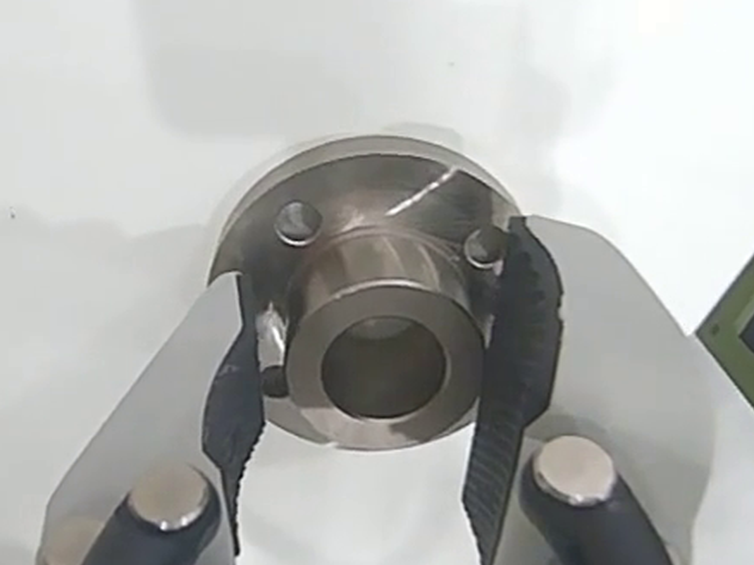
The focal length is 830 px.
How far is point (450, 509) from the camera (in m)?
0.17
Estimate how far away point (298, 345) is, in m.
0.11
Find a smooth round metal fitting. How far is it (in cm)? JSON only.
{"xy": [365, 252], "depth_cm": 11.2}
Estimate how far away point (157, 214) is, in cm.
13.3
